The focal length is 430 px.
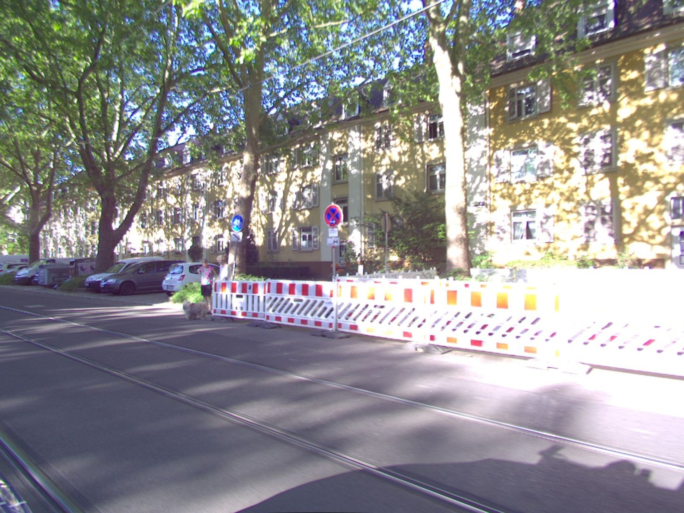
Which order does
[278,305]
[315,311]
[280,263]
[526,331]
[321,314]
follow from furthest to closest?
[280,263] > [278,305] > [315,311] > [321,314] > [526,331]

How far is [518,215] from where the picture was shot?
21431 millimetres

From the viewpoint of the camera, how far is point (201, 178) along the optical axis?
1500 inches

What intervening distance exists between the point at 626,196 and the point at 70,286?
27145mm

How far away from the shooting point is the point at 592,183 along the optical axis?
19.0m

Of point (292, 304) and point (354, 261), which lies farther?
point (354, 261)

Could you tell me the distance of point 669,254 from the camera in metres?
17.4

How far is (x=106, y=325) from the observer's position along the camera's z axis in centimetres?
980

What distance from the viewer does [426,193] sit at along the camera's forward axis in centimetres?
2120

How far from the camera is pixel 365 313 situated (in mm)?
9809

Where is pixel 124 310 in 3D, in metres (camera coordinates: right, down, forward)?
(-7.02, 1.69, 13.44)

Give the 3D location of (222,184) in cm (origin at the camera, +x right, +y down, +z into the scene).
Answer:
(-1050, -612, 3683)

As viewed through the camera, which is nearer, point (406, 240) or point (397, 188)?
point (406, 240)

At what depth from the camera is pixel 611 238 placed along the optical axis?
1862 cm

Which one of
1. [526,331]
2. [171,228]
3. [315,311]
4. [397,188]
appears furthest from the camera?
[171,228]

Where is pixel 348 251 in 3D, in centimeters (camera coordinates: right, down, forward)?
(37, -34, 2798)

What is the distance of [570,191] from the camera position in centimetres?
1952

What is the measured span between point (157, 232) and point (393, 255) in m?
30.3

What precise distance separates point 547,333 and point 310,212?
2368 centimetres

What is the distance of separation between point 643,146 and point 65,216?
6656 cm

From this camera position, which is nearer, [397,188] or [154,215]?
[397,188]

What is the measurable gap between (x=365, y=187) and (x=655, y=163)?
14558 millimetres

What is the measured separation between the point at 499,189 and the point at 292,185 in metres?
15.1
